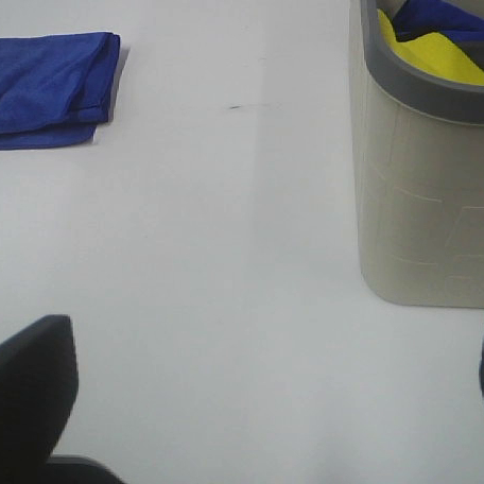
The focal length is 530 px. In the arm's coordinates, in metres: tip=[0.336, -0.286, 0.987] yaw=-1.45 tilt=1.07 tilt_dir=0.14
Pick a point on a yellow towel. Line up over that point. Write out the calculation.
Yellow towel: at (431, 53)
Where the gripper would land: below the picture
Error right in the picture ≈ 0.136 m
Error up in the picture ≈ 0.346 m
Picture right, in the arm's axes = (cos(yaw), sin(yaw)) = (cos(-1.45), sin(-1.45)) = (0.121, -0.993)
Picture up, in the arm's axes = (-sin(yaw), cos(yaw)) = (0.993, 0.121)
Move = error right × picture right + error up × picture up = 0.136 × (0.121, -0.993) + 0.346 × (0.993, 0.121) = (0.360, -0.093) m
Target = tip + move = (0.336, -0.286) + (0.360, -0.093) = (0.696, -0.379) m
Length of the move = √(0.360² + (-0.093)²) = 0.372 m
Lined up before moving (within 0.02 m)? 0.372 ≥ 0.02, so no
